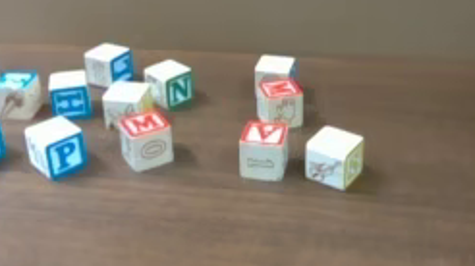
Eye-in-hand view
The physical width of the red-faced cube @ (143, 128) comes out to 3.4 cm.
